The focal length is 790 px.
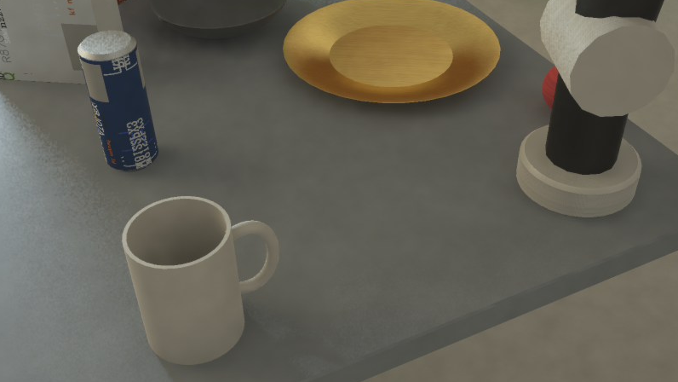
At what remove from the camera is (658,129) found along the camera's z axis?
2074 millimetres

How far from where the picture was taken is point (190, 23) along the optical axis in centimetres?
103.2

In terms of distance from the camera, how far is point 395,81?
912mm

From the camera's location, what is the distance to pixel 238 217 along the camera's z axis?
74.0cm

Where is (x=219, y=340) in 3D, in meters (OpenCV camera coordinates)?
(-0.091, 0.114, 0.604)

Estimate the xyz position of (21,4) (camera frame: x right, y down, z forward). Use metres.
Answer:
(-0.348, -0.204, 0.870)

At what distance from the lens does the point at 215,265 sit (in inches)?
22.08

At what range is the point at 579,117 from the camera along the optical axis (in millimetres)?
687

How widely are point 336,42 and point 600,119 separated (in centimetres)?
40.0

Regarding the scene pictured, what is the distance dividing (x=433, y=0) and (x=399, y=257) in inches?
18.43

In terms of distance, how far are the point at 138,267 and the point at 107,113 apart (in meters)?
0.246

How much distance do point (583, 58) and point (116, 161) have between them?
451mm

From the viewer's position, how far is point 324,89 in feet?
2.869

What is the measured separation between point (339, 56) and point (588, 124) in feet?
1.189

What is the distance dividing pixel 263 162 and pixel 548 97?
0.310 metres

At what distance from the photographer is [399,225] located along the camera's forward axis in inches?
28.59

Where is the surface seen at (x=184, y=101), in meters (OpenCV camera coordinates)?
(-0.175, -0.101, 0.895)

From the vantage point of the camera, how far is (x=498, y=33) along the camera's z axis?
1.003 meters
